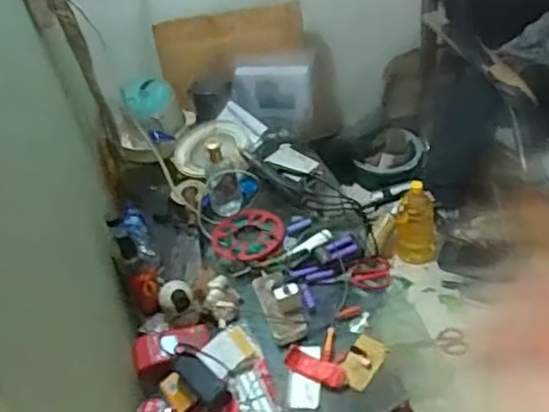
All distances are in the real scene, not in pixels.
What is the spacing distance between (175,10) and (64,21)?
0.552 m

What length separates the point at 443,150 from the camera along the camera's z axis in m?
2.113

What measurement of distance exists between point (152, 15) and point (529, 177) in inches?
45.86

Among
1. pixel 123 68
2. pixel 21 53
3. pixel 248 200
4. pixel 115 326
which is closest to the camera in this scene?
pixel 21 53

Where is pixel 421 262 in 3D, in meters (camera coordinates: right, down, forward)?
(0.456, 0.174, 1.932)

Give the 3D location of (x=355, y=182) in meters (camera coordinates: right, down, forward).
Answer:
(0.280, -0.082, 2.130)

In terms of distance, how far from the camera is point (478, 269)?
6.364 ft

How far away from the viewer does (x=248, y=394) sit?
48.16 inches

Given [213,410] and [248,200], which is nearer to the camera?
[213,410]

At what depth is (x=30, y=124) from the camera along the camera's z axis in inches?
46.35

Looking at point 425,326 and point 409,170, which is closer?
point 425,326

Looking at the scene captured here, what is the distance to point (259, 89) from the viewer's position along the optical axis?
182.9 centimetres

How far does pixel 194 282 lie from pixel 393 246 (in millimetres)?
754

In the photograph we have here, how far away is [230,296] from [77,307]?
1.083 feet

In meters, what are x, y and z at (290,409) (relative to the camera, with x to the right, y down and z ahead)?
(0.030, 0.386, 1.201)

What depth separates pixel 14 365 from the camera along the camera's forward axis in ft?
4.020

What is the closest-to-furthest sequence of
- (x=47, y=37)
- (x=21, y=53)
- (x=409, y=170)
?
1. (x=21, y=53)
2. (x=47, y=37)
3. (x=409, y=170)

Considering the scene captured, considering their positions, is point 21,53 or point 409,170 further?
point 409,170

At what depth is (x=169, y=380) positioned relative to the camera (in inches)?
50.35

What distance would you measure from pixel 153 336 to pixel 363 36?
1.258 m

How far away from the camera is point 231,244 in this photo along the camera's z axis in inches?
60.61

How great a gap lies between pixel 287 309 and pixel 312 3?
3.587 ft

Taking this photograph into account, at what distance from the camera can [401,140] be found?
205.2 cm
